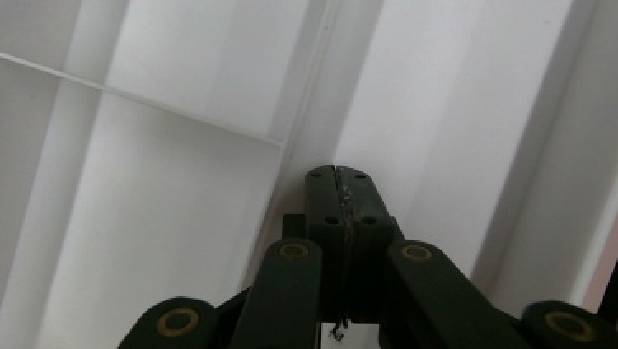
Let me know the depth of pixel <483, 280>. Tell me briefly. Around 12 centimetres.
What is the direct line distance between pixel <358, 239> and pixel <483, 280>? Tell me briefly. About 6 centimetres apart.
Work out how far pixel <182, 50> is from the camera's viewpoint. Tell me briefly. The depth is 11 centimetres.
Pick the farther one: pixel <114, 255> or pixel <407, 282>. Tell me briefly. Pixel <114, 255> is more distant.
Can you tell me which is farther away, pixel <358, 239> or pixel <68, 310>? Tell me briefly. Pixel <68, 310>, I'd say.
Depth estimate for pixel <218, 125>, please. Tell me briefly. 11 centimetres, roughly.
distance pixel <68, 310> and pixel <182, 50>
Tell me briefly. About 9 centimetres.
